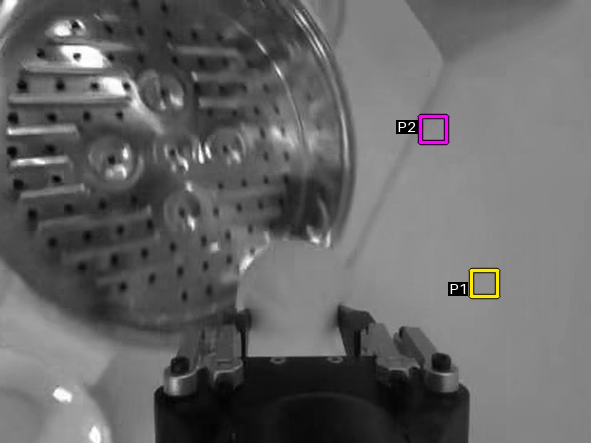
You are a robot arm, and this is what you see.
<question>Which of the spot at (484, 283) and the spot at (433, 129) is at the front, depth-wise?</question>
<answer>the spot at (484, 283)</answer>
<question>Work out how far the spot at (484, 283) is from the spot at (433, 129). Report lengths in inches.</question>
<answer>13.4 inches</answer>
